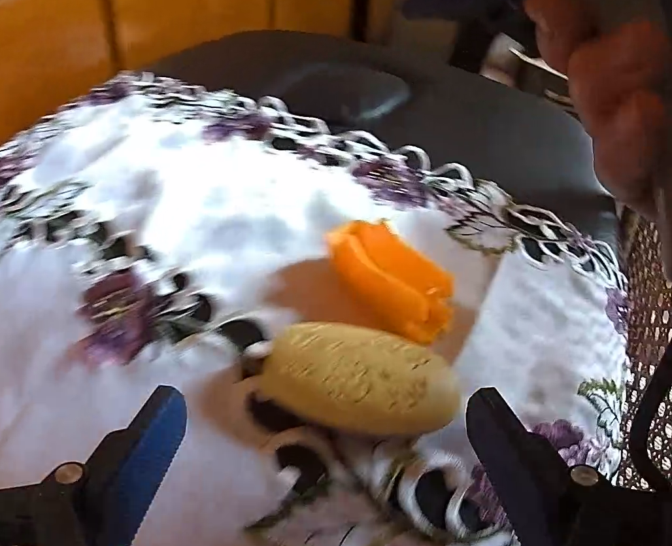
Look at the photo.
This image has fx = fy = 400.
The estimated distance from the padded table at (490, 128) to the tan oval soap at (360, 388) is 298mm.
Depth-wise, the padded table at (490, 128) exceeds the tablecloth at (2, 376) by 190mm.
From the surface at (314, 531) to the surface at (308, 54) it is 489mm.
The distance from the camera to the tan oval soap at (360, 388) is 135mm.
The photo places the clip at (390, 276) at a depth of 171mm.
The distance from the camera to the surface at (243, 312) is 185mm.
Measured from the camera, the farther of the surface at (314, 531) and the surface at (155, 238) is the surface at (155, 238).
